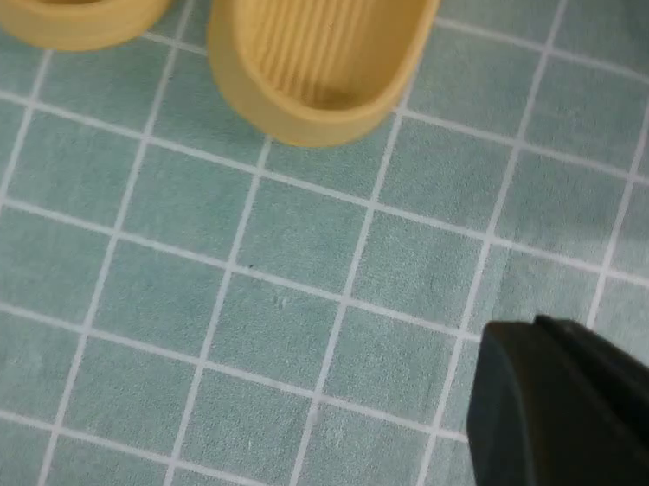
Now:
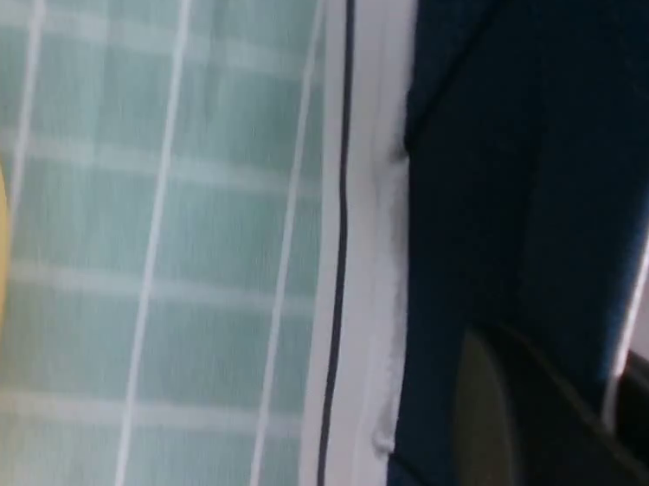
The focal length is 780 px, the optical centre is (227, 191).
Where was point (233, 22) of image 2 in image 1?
out of view
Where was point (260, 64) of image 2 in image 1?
out of view
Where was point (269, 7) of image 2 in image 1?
out of view
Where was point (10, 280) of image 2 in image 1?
out of view
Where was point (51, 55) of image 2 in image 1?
out of view
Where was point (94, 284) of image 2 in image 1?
out of view
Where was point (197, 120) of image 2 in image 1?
out of view
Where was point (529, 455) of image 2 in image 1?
on the gripper
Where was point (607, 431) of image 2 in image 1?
on the gripper
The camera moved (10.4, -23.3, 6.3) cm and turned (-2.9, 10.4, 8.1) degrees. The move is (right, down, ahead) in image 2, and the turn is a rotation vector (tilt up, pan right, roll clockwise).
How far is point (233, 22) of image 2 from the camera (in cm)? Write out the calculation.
In image 1: out of view, so can't triangulate
Estimated depth ≈ 27.0 cm
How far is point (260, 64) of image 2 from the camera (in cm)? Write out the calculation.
In image 1: out of view, so can't triangulate
Estimated depth ≈ 27.2 cm
